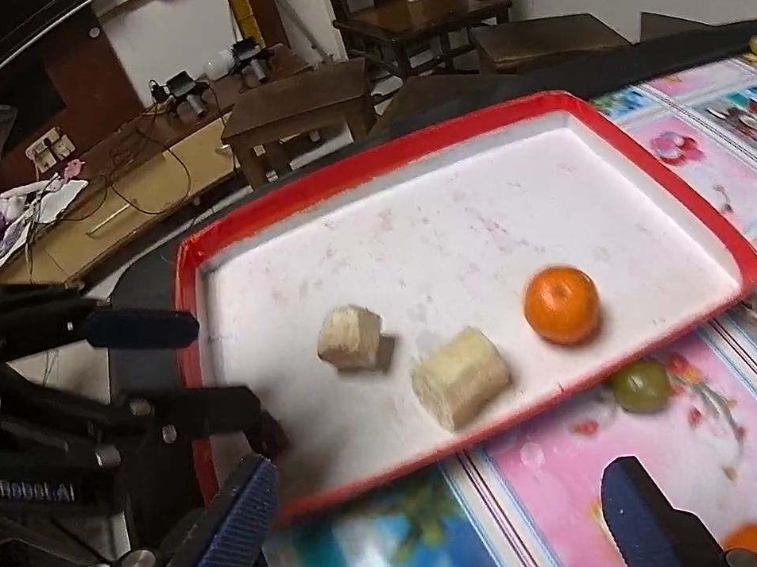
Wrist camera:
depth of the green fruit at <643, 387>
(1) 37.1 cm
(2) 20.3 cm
2
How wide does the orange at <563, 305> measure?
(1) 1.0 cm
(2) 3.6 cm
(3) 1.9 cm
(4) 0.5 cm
2
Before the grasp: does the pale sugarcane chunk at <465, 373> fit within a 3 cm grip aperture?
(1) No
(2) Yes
1
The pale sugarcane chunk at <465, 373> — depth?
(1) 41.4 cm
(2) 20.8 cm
2
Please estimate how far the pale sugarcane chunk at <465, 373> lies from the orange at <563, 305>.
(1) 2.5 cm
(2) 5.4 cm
2
